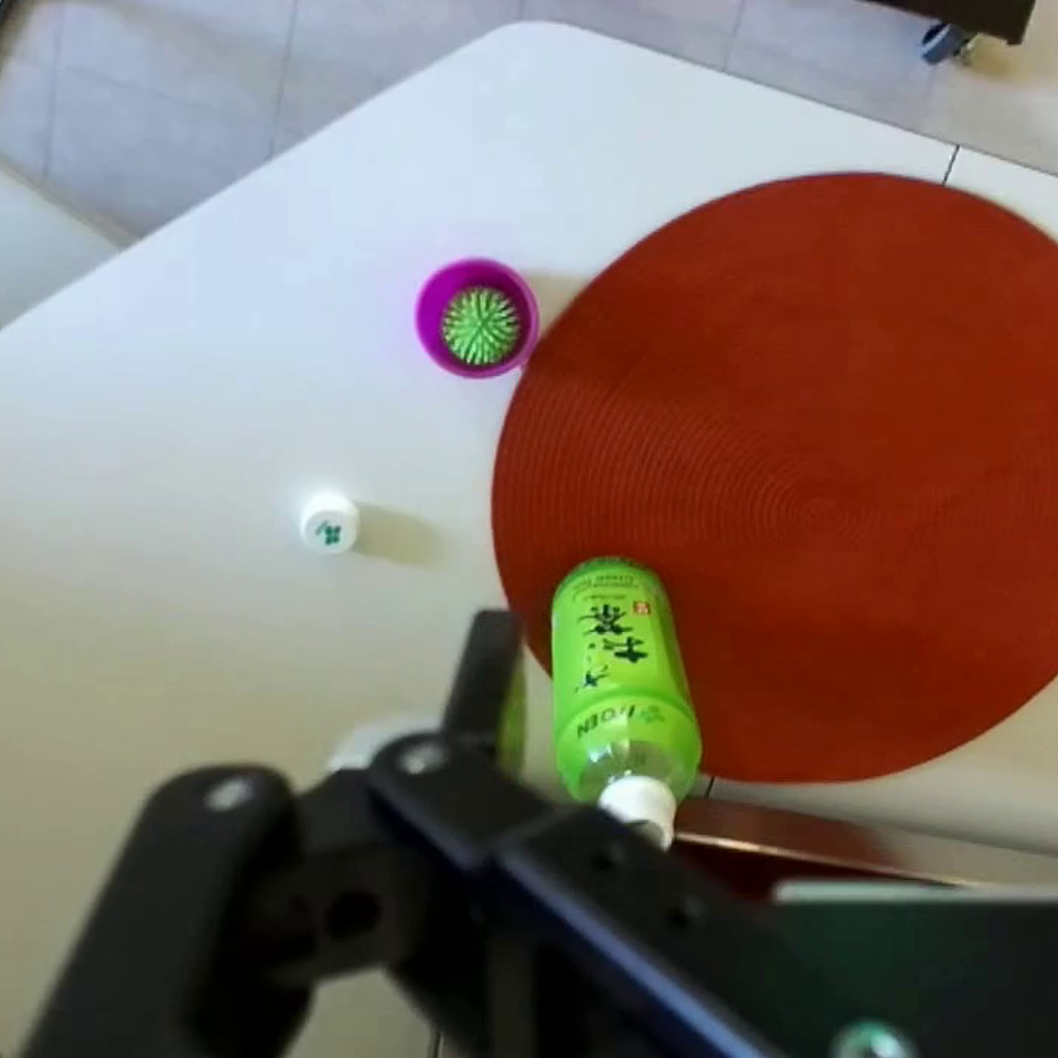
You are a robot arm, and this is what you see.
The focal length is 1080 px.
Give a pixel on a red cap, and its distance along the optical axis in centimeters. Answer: Not in frame
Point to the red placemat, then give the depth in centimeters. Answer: (850, 440), 58.2 cm
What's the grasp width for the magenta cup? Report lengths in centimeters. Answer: Approx. 6.0 cm
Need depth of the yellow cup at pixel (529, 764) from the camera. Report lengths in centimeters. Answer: Yellow cup not visible
